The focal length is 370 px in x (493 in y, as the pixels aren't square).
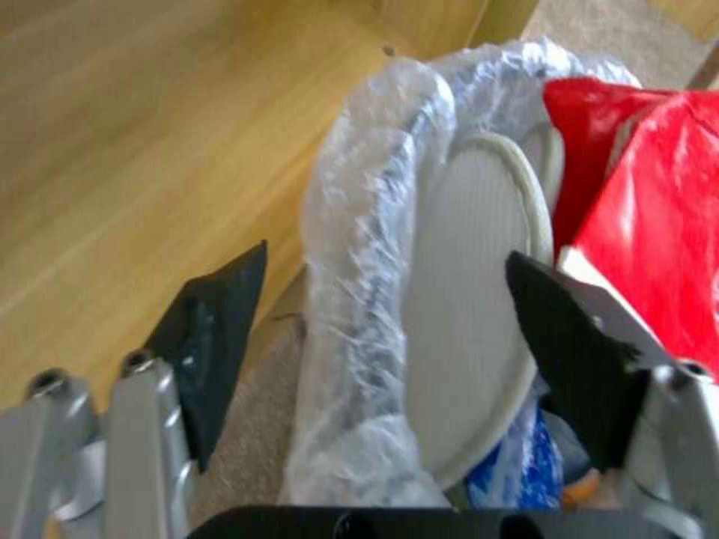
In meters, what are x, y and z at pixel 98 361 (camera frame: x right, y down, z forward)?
(-0.164, 0.042, 0.228)

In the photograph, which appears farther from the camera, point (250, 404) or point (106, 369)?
point (250, 404)

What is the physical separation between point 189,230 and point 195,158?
5.2cm

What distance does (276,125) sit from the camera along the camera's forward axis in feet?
1.074

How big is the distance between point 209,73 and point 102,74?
0.090 meters

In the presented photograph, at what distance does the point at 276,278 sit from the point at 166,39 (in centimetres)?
22.3

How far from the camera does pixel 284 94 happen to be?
0.345m

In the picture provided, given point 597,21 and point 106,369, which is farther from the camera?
point 597,21

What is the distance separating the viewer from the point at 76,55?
32.4 centimetres

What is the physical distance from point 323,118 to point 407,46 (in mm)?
164

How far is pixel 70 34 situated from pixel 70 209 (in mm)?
165

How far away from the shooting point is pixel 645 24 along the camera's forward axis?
876 millimetres

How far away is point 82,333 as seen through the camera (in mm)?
231

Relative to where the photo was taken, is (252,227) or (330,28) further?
(330,28)

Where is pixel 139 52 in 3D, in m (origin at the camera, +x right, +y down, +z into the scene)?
(-0.204, -0.154, 0.336)

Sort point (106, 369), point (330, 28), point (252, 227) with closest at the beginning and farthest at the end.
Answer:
1. point (106, 369)
2. point (252, 227)
3. point (330, 28)

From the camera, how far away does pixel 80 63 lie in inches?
12.66

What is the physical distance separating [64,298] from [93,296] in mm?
17

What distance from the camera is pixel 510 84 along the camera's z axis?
0.583 feet

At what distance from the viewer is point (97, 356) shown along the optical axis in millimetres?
228

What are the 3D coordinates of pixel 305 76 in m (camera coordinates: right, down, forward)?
(-0.053, -0.146, 0.362)

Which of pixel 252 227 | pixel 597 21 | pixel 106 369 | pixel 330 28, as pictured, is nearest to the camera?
pixel 106 369

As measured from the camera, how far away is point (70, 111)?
0.294 meters
